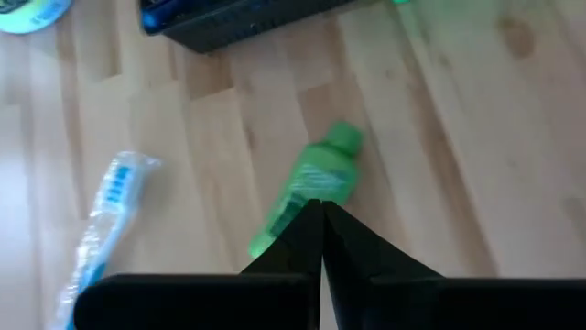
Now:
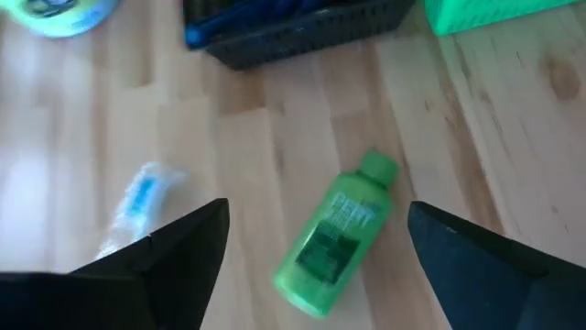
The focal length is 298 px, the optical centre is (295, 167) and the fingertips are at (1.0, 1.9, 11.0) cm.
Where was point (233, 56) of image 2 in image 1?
[193, 38]
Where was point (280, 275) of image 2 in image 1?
[257, 246]
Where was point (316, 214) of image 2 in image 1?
[287, 186]
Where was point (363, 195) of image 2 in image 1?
[331, 164]
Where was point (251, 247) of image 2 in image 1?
[228, 223]
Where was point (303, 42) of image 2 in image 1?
[263, 19]
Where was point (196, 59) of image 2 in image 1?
[161, 45]
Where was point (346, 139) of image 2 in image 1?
[313, 112]
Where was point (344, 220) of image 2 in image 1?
[314, 188]
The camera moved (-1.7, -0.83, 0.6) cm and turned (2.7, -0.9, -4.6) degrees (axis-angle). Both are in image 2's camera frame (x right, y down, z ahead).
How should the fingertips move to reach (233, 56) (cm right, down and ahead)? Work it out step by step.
In image 1: (193, 38)
Lens distortion: small
With the camera's turn undone = (193, 38) rotated by (-2.7, 0.9, 4.6) degrees = (210, 48)
Shift in x = 210 - 233 = -23 px
Pixels from centre = 210 - 295 = -85 px
Depth = (focal length · move right - pixels from centre · move ahead) / shift = (298 · (-1.7) - (-85) · 0.6) / (-23) = (-506.6 - (-51)) / (-23) = -455.6 / (-23) = 19.8 cm
Right of the camera = (x - centre x) · depth / focal length = (233 - 295) · 19.8 / 298 = -4.1 cm
Down from the camera = (y - centre y) · depth / focal length = (56 - 167) · 19.8 / 298 = -7.4 cm
From the fingertips = (right, down, depth) - fingertips = (-4.1, -7.4, 19.8) - (1.0, 1.9, 11.0) = (-5.1, -9.3, 8.8) cm
Between the fingers? no
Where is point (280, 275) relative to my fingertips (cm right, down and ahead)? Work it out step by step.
In image 1: (257, 246)
Lens distortion: small
With the camera's turn undone = (257, 246) rotated by (-2.7, 0.9, 4.6) degrees = (254, 258)
Shift in x = 254 - 280 = -26 px
Pixels from centre = 254 - 295 = -41 px
Depth = (focal length · move right - pixels from centre · move ahead) / shift = (298 · (-1.7) - (-41) · 0.6) / (-26) = (-506.6 - (-24.6)) / (-26) = -482 / (-26) = 18.5 cm
Right of the camera = (x - centre x) · depth / focal length = (280 - 295) · 18.5 / 298 = -0.9 cm
Down from the camera = (y - centre y) · depth / focal length = (275 - 167) · 18.5 / 298 = 6.7 cm
From the fingertips = (right, down, depth) - fingertips = (-0.9, 6.7, 18.5) - (1.0, 1.9, 11.0) = (-1.9, 4.8, 7.5) cm
Between the fingers? no
